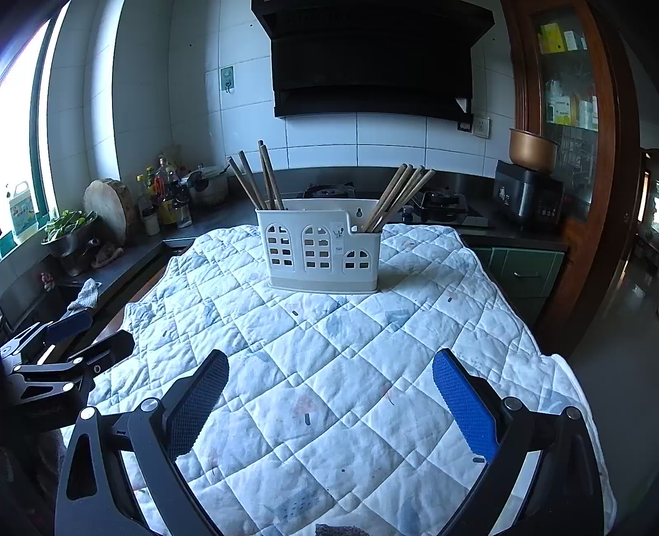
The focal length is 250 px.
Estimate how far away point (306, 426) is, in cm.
22.6
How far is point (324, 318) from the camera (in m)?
0.37
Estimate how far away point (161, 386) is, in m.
0.26
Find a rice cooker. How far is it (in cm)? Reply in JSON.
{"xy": [206, 183], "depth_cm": 94.7}
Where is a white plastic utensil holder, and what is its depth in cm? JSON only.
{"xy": [314, 248], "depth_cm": 38.3}
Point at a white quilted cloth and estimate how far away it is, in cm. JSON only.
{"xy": [330, 423], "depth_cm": 23.0}
